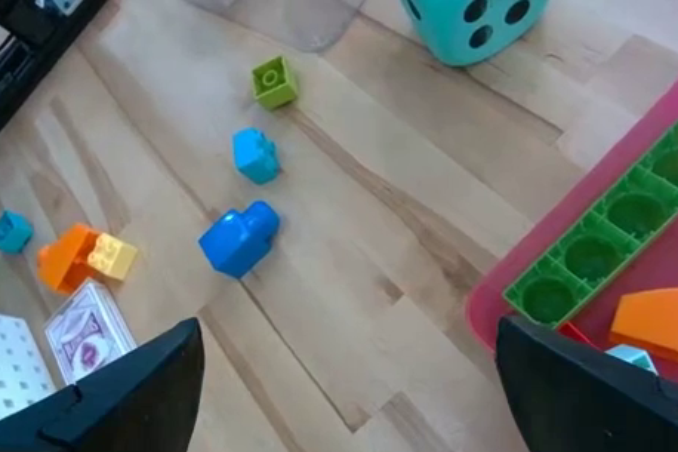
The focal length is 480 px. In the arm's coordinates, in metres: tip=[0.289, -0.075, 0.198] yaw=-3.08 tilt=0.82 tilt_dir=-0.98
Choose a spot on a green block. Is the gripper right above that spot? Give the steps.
Green block: pixel (665, 180)
Spot straight below the gripper: (500, 393)
Error right in the picture ~ 0.095 m
Error up in the picture ~ 0.099 m
Picture right, in the arm's axes = (cos(yaw), sin(yaw)) = (cos(-3.08), sin(-3.08)) = (-0.998, -0.062)
Picture up, in the arm's axes = (-sin(yaw), cos(yaw)) = (0.062, -0.998)
Move = error right * picture right + error up * picture up = 0.095 * (-0.998, -0.062) + 0.099 * (0.062, -0.998) = (-0.089, -0.105) m
Target = tip + move = (0.289, -0.075) + (-0.089, -0.105) = (0.200, -0.180) m
Distance to move = sqrt((-0.089)**2 + (-0.105)**2) = 0.138 m
Lined up (within 0.02 m)? 0.138 >= 0.02, so no
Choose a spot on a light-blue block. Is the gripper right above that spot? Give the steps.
Light-blue block: pixel (253, 148)
Spot straight below the gripper: (500, 393)
Error right in the picture ~ -0.152 m
Error up in the picture ~ 0.184 m
Picture right, in the arm's axes = (cos(yaw), sin(yaw)) = (cos(-3.08), sin(-3.08)) = (-0.998, -0.062)
Picture up, in the arm's axes = (-sin(yaw), cos(yaw)) = (0.062, -0.998)
Move = error right * picture right + error up * picture up = -0.152 * (-0.998, -0.062) + 0.184 * (0.062, -0.998) = (0.163, -0.174) m
Target = tip + move = (0.289, -0.075) + (0.163, -0.174) = (0.452, -0.249) m
Distance to move = sqrt(0.163**2 + (-0.174)**2) = 0.238 m
Lined up (within 0.02 m)? 0.238 >= 0.02, so no
